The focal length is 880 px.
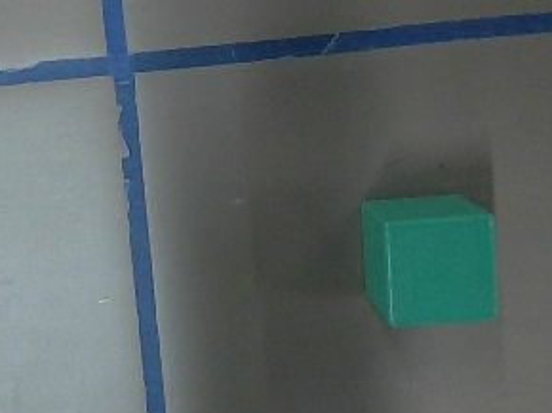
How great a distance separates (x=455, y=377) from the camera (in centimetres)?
47.9

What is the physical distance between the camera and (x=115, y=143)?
43.2cm

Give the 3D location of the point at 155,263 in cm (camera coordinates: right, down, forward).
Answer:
(-6.1, 2.9, 44.7)

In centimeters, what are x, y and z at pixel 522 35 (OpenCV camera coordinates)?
(11.9, -8.4, 44.7)

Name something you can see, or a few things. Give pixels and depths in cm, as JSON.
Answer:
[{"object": "green block", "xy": [431, 261], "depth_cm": 41.2}]

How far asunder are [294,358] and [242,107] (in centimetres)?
13.3

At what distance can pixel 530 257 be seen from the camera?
47.1cm

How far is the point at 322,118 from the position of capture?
0.443 m

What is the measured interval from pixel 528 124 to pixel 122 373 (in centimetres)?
23.9

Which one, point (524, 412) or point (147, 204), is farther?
point (524, 412)

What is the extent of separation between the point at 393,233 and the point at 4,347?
0.204m

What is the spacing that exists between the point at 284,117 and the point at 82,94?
0.100m

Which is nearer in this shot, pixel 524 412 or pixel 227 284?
pixel 227 284

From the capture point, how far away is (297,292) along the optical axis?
0.460 metres

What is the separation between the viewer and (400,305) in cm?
41.5

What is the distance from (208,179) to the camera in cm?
44.2

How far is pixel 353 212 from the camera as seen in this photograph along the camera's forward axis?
1.492ft

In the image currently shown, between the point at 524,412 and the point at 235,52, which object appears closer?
the point at 235,52
